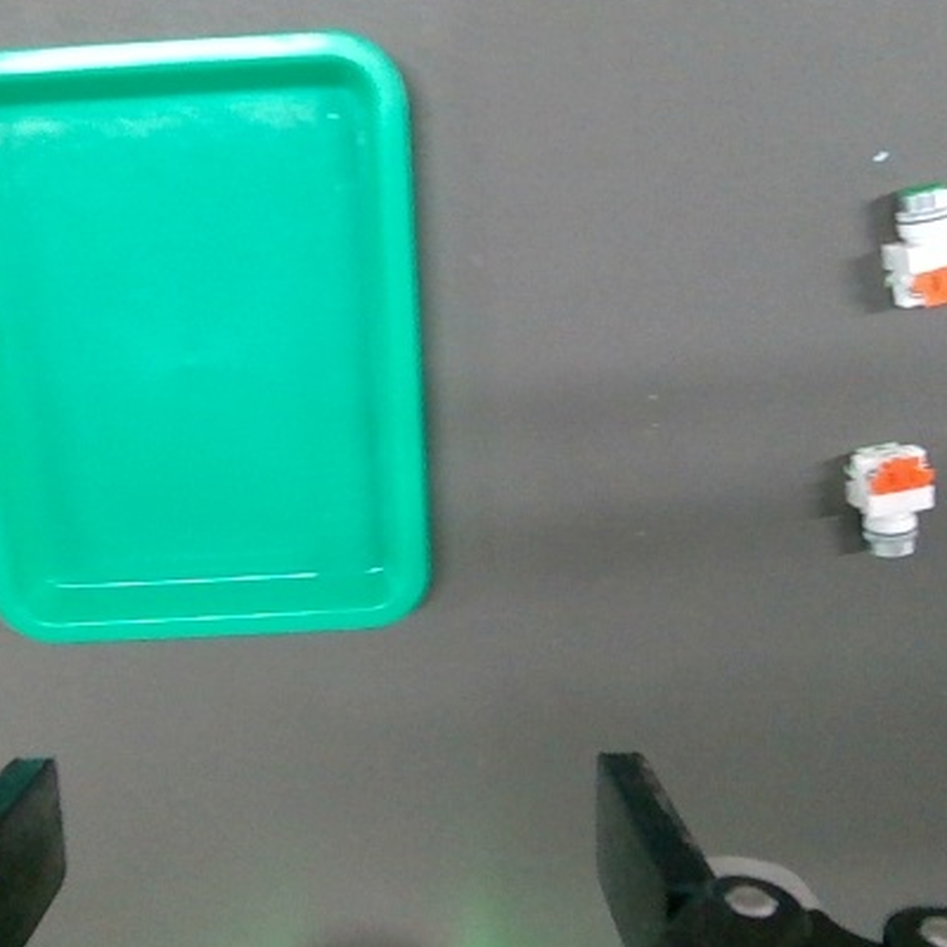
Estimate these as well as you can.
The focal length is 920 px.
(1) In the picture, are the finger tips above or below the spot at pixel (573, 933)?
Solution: In the picture, the finger tips are above the spot at pixel (573, 933).
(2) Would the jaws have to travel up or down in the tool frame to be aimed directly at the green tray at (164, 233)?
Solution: For pointing at the green tray at (164, 233), the required vertical shift in the gripper's frame is up.
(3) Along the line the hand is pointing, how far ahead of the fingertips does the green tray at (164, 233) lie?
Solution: Something like 36 centimetres.
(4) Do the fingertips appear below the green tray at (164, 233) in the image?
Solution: Yes.
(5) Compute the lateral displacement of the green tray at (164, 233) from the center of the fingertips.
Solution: 12 centimetres left to line up with the green tray at (164, 233).
